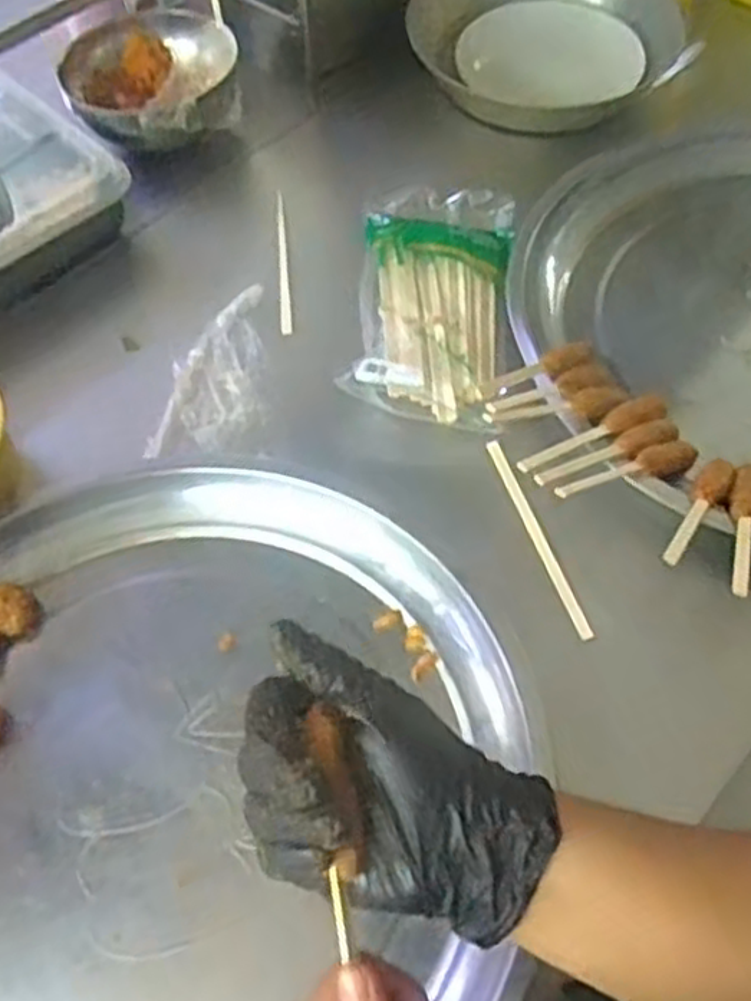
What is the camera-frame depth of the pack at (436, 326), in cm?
81.3
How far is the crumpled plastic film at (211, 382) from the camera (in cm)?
79.7
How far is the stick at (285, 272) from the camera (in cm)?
85.6
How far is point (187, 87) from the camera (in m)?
0.911
